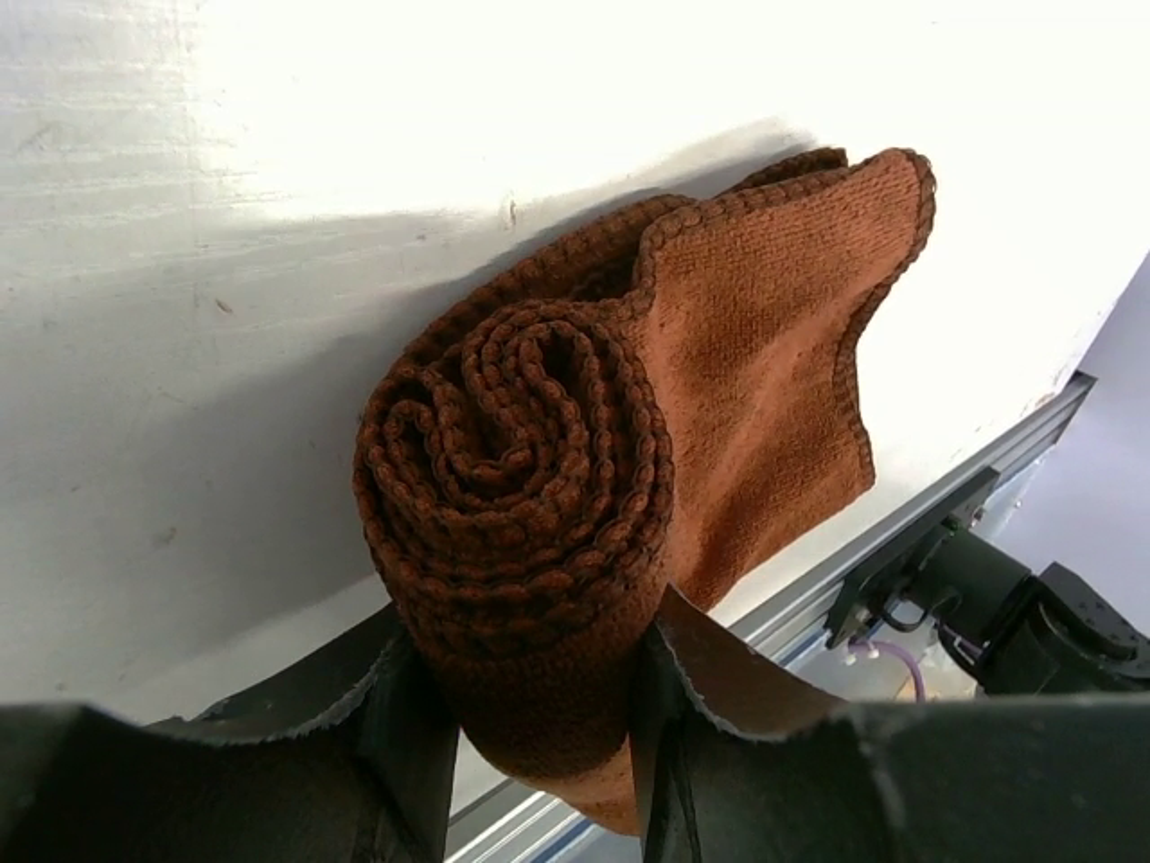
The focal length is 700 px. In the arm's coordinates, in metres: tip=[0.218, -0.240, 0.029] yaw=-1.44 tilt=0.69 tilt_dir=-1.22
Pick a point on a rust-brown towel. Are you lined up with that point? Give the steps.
Rust-brown towel: pixel (629, 418)
Spot straight below the gripper: (493, 498)
Gap right in the image ≈ 0.001 m
Gap up in the image ≈ 0.050 m
Image right, in the arm's axes = (cos(yaw), sin(yaw)) = (cos(-1.44), sin(-1.44)) = (0.130, -0.991)
Image up, in the arm's axes = (-sin(yaw), cos(yaw)) = (0.991, 0.130)
Move = gap right · image right + gap up · image up = 0.001 · (0.130, -0.991) + 0.050 · (0.991, 0.130) = (0.050, 0.006) m
Target = tip + move = (0.218, -0.240) + (0.050, 0.006) = (0.268, -0.234) m
Length of the move = √(0.050² + 0.006²) = 0.050 m
Lined up (within 0.02 m)? 0.050 ≥ 0.02, so no
